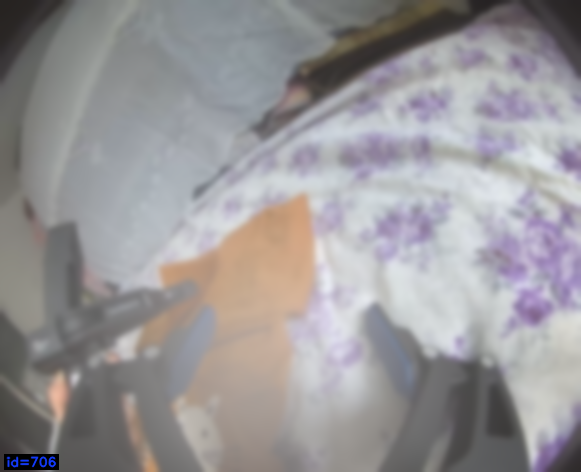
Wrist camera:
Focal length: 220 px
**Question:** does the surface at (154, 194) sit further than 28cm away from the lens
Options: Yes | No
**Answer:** Yes

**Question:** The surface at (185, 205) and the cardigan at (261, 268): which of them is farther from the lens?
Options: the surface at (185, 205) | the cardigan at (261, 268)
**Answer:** the surface at (185, 205)

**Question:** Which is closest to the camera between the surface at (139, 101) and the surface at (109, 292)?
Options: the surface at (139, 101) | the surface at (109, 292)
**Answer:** the surface at (139, 101)

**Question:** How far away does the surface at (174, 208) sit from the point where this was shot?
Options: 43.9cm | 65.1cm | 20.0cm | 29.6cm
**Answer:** 65.1cm

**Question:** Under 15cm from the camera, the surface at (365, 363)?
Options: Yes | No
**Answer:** Yes

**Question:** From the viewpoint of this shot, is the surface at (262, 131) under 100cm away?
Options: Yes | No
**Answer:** Yes

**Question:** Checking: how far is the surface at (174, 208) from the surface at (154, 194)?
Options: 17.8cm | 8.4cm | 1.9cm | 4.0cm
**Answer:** 8.4cm

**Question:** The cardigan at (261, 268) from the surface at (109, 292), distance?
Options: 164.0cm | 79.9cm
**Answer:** 164.0cm

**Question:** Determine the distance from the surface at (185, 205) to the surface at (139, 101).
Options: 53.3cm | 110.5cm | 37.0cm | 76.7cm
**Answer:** 37.0cm

